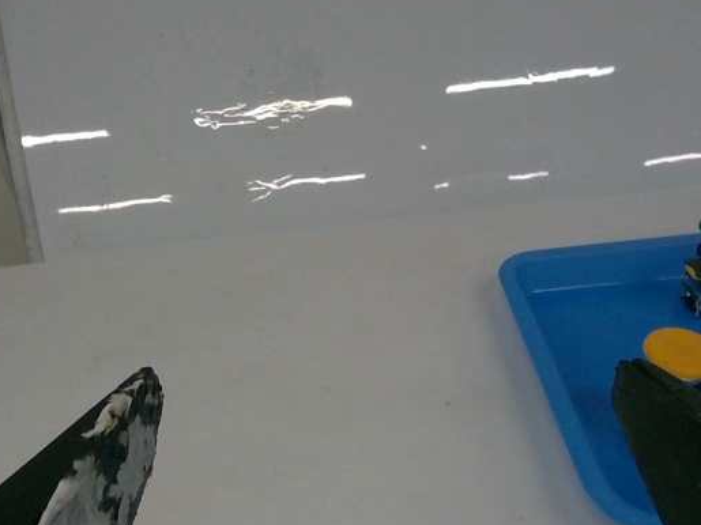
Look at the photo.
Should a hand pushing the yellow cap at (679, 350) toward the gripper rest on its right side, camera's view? yes
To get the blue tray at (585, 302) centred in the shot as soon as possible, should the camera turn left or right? right
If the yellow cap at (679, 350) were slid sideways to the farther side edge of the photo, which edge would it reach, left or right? left
